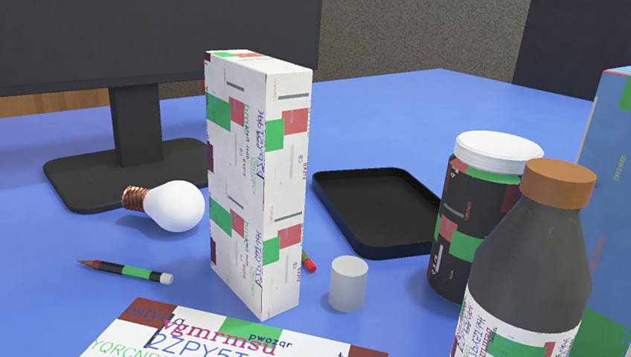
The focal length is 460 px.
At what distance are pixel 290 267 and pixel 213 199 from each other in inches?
3.51

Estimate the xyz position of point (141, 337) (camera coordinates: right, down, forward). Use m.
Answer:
(-0.130, 0.118, 0.343)

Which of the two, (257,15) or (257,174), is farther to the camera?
(257,15)

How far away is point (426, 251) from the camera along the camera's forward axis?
472 mm

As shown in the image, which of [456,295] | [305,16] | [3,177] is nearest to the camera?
[456,295]

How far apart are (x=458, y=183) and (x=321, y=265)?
156 mm

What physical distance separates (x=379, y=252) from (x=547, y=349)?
239mm

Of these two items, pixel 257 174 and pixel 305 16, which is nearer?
pixel 257 174

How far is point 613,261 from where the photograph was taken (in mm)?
275

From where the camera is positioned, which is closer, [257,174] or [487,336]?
[487,336]

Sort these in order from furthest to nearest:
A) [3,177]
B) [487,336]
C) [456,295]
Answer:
1. [3,177]
2. [456,295]
3. [487,336]

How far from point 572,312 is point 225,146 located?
25.1 cm

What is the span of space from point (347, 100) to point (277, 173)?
0.764 metres

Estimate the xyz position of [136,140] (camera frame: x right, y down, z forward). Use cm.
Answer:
(-23.3, -4.9, 60.0)

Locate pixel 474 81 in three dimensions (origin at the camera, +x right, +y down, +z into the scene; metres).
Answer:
(0.477, -0.291, 1.382)

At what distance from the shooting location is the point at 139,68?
561 mm

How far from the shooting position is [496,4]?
95.65 inches

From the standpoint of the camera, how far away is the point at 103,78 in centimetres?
53.9

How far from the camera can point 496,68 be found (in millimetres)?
2535

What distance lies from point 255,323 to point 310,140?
0.455 m

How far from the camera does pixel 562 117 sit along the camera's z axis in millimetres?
1039

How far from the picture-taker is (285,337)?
0.353 m

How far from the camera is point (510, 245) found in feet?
0.721
